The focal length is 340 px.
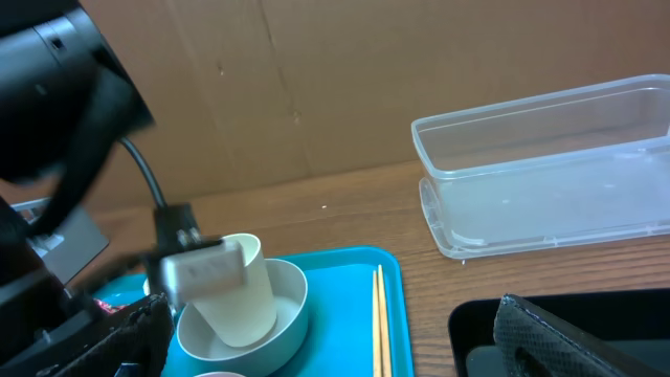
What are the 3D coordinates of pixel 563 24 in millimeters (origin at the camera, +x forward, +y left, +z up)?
(499, -344, 241)

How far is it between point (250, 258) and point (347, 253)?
0.440ft

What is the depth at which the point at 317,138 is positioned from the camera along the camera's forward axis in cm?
62.1

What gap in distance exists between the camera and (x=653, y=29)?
1.615 ft

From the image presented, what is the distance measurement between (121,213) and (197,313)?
526 millimetres

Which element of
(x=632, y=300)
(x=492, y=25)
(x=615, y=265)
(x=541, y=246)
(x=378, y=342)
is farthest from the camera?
(x=492, y=25)

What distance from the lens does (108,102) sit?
5.35 inches

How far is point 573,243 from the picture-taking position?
348 mm

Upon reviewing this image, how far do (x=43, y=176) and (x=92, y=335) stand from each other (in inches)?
4.11

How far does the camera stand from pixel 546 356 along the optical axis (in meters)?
0.073

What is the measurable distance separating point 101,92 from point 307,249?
0.345 metres

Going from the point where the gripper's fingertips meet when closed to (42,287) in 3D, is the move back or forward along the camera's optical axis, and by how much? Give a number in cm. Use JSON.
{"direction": "forward", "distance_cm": 4.5}

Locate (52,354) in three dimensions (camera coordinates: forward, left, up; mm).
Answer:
(61, 51, -30)

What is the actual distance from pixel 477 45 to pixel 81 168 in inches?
21.55

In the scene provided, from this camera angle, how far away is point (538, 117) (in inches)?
17.84

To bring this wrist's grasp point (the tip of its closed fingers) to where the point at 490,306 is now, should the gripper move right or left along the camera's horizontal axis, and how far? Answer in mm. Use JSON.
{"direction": "right", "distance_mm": 119}

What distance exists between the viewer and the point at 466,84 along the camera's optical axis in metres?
0.552

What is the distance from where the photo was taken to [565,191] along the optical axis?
32.0 centimetres

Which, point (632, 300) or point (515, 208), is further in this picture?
point (515, 208)

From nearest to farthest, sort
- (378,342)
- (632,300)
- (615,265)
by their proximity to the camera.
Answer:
1. (632,300)
2. (378,342)
3. (615,265)

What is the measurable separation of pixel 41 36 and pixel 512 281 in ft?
1.237

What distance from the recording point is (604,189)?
31.6 centimetres

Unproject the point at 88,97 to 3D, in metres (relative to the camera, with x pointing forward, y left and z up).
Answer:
(0.133, 0.096, 0.035)

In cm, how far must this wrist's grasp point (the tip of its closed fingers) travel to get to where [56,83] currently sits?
13.1

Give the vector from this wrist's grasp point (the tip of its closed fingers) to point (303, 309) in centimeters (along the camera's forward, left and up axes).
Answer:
(20.7, 2.5, -7.4)

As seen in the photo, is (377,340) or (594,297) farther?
(377,340)

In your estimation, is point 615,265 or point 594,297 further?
point 615,265
